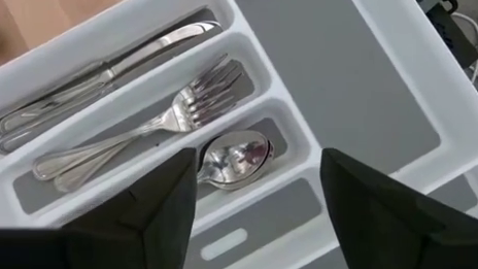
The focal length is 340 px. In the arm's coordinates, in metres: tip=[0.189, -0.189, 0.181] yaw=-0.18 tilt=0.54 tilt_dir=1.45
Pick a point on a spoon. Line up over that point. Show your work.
Spoon: pixel (235, 157)
Spot straight below the gripper: (249, 164)
Offset right in the image ≈ -0.011 m
Offset up in the image ≈ 0.006 m
Image right, in the arm's axes = (cos(yaw), sin(yaw)) = (cos(-0.18), sin(-0.18)) = (0.984, -0.179)
Image up, in the arm's axes = (-sin(yaw), cos(yaw)) = (0.179, 0.984)
Move = offset right · image right + offset up · image up = -0.011 · (0.984, -0.179) + 0.006 · (0.179, 0.984) = (-0.010, 0.008) m
New position = tip + move = (0.189, -0.189) + (-0.010, 0.008) = (0.179, -0.181) m
Distance to move = √((-0.010)² + 0.008²) = 0.013 m
Lined up to begin with (within 0.02 m)? 0.013 < 0.02, so yes
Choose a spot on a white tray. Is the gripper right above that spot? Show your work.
White tray: pixel (330, 52)
Spot straight below the gripper: (249, 164)
Offset right in the image ≈ 0.074 m
Offset up in the image ≈ 0.101 m
Image right, in the arm's axes = (cos(yaw), sin(yaw)) = (cos(-0.18), sin(-0.18)) = (0.984, -0.179)
Image up, in the arm's axes = (-sin(yaw), cos(yaw)) = (0.179, 0.984)
Move = offset right · image right + offset up · image up = 0.074 · (0.984, -0.179) + 0.101 · (0.179, 0.984) = (0.091, 0.086) m
New position = tip + move = (0.189, -0.189) + (0.091, 0.086) = (0.280, -0.103) m
Distance to move = √(0.091² + 0.086²) = 0.125 m
Lined up (within 0.02 m)? 0.125 ≥ 0.02, so no
